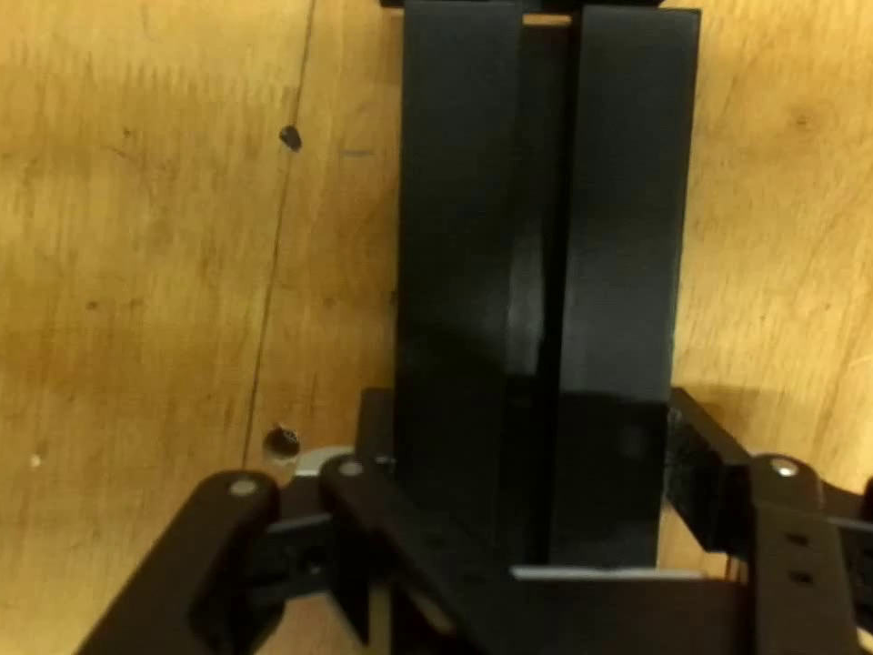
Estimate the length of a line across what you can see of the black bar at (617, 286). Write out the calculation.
True span ≈ 2.5 cm
Edges: (565, 283), (676, 290)
Apparent span = √((676 − 565)² + (290 − 283)²) = 111 px
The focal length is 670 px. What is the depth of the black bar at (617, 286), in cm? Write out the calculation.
Depth = focal length × true span ÷ apparent span = 670 × 2.5 ÷ 111 = 15.1 cm
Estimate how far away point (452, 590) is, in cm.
8.4
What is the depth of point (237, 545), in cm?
10.0
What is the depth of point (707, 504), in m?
0.134
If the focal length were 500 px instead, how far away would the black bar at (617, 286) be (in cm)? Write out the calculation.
Depth = focal length × true span ÷ apparent span = 500 × 2.5 ÷ 111 = 11.3 cm
